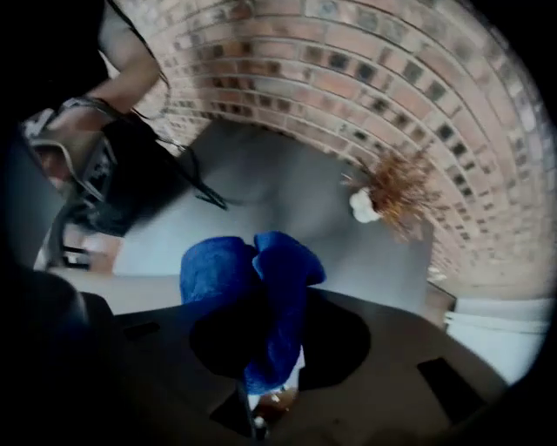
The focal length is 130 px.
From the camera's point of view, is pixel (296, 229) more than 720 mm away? No
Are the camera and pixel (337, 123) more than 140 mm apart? Yes
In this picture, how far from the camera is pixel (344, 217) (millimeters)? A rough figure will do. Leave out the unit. 390
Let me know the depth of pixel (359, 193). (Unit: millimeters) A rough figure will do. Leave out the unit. 346
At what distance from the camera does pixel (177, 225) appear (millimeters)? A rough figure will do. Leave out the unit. 347
